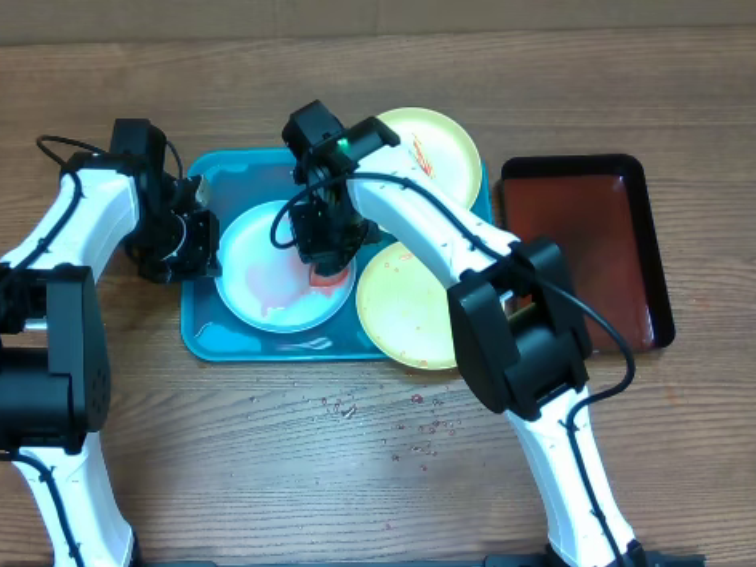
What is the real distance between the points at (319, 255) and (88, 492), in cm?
37.7
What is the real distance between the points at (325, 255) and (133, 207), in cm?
25.6
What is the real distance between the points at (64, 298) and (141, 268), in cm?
36.4
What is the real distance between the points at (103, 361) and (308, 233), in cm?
36.1
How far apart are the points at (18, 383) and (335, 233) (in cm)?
41.0
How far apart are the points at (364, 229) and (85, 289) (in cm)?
42.9
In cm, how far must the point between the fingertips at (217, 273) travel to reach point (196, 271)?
8.6
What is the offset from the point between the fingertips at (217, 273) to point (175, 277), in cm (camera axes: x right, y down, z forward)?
-4.1, 0.7, -7.7
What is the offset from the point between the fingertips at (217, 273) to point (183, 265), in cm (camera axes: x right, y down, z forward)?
-2.8, -0.7, -10.0
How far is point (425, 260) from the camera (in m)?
0.632
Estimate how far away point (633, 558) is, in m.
0.667
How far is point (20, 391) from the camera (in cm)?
51.7
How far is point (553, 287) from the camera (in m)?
0.558
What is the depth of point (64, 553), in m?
0.635
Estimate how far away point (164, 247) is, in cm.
81.2
